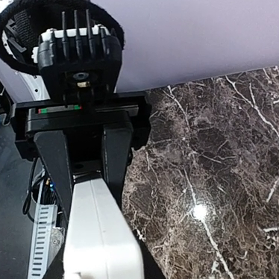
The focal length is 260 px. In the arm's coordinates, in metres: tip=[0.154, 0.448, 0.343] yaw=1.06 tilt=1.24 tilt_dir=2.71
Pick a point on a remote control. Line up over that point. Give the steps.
Remote control: pixel (98, 241)
Going straight down, the gripper lands at: (103, 251)
Gap right in the image ≈ 0.008 m
Gap up in the image ≈ -0.007 m (as if seen from straight overhead; perspective puts the point's pixel above the landing spot)
Image right, in the arm's axes = (cos(yaw), sin(yaw)) = (cos(1.06), sin(1.06)) = (0.489, 0.872)
Image up, in the arm's axes = (-sin(yaw), cos(yaw)) = (-0.872, 0.489)
Move = gap right × image right + gap up × image up = 0.008 × (0.489, 0.872) + (-0.007) × (-0.872, 0.489) = (0.010, 0.004) m
Target = tip + move = (0.154, 0.448) + (0.010, 0.004) = (0.164, 0.452) m
Length of the move = √(0.010² + 0.004²) = 0.011 m
Lined up before the move (within 0.02 m)? 0.011 < 0.02, so yes
